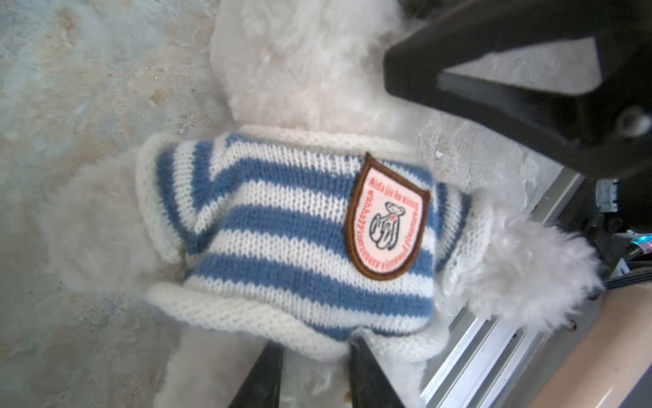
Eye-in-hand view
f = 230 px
<question>If told to leave out the narrower object, which of the stitched cloth badge at column 388, row 207 or the small knitted shirt at column 245, row 200 would you keep?</question>
<answer>the small knitted shirt</answer>
<question>Would it be a mistake to say the small knitted shirt at column 245, row 200 is smaller than the stitched cloth badge at column 388, row 207?</question>
<answer>yes</answer>
